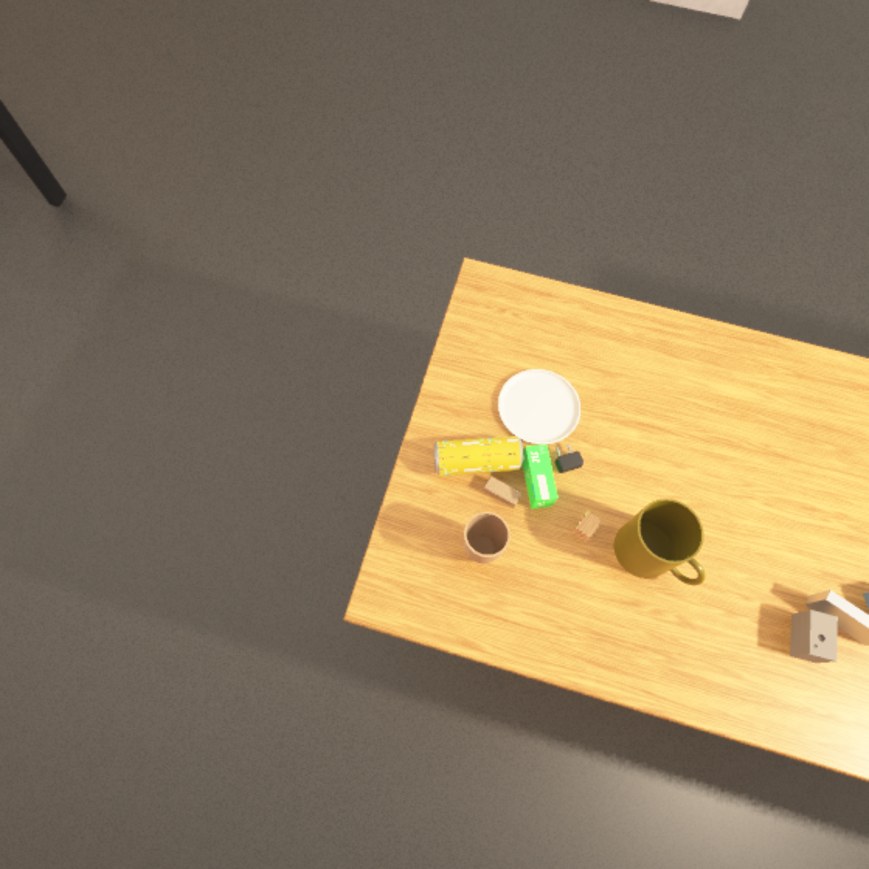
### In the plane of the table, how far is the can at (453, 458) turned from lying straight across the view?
5°.

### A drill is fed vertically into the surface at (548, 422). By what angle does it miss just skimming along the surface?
90°.

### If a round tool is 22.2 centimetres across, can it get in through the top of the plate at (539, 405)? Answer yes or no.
No.

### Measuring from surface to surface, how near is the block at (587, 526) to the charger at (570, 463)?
7.3 centimetres.

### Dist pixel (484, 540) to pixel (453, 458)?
13.2 centimetres.

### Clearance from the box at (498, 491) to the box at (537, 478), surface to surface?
1.3 centimetres.

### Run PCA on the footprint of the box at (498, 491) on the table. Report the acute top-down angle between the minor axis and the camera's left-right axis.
63°.

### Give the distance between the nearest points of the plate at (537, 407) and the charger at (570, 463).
0.9 centimetres.

